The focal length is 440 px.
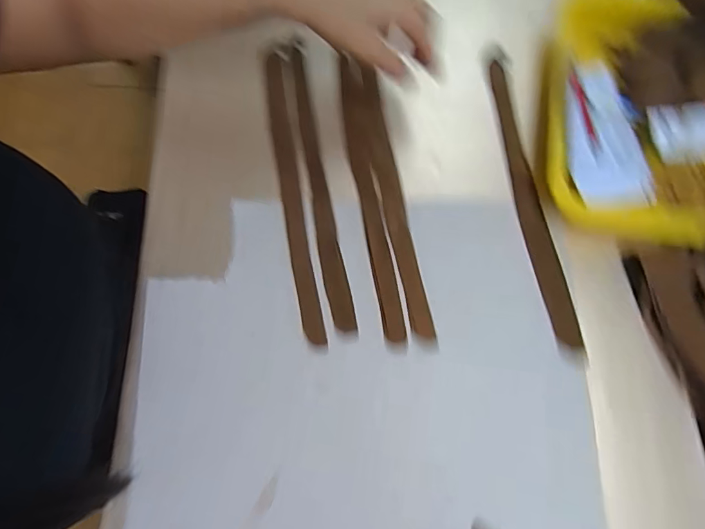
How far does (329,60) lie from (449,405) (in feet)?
1.210

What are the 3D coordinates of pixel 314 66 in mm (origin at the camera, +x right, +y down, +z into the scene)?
(-41, -212, 470)

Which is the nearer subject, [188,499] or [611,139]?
[188,499]

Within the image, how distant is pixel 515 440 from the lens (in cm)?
39.5

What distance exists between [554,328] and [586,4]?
0.346 meters

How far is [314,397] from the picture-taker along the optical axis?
0.403m

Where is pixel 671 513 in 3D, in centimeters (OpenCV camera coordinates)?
(27.6, 21.6, 39.5)

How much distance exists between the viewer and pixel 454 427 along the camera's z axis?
39.4 cm

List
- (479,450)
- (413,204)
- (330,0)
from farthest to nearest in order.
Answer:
(413,204) → (479,450) → (330,0)

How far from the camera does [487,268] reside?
0.423 meters

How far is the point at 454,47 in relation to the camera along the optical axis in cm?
46.0

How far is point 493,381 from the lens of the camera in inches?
15.82

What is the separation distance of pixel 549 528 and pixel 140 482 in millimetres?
347

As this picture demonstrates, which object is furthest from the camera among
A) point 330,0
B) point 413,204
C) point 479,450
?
point 413,204

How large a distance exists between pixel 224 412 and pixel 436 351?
0.660 feet

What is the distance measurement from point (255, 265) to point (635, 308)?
360 mm

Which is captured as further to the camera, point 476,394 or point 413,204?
point 413,204

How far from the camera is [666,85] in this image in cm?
44.2

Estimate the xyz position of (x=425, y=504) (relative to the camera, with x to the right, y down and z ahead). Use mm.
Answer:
(62, 206, 381)

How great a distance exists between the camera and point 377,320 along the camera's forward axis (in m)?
0.414

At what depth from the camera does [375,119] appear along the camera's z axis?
44.5 centimetres

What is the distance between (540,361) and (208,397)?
11.99 inches

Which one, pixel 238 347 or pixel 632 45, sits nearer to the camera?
pixel 238 347
